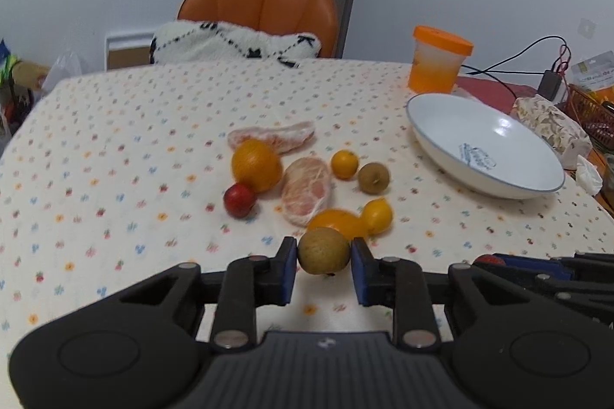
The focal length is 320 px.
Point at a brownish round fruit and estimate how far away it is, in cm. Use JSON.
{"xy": [323, 247], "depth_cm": 14.1}
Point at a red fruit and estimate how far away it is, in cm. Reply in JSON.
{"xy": [238, 199], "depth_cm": 21.5}
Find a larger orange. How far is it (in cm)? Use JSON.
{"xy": [255, 165], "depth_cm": 22.9}
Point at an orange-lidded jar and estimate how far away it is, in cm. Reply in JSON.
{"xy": [440, 54], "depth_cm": 45.4}
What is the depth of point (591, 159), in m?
0.466
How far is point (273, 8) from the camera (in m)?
0.877
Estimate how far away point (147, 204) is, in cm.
21.5
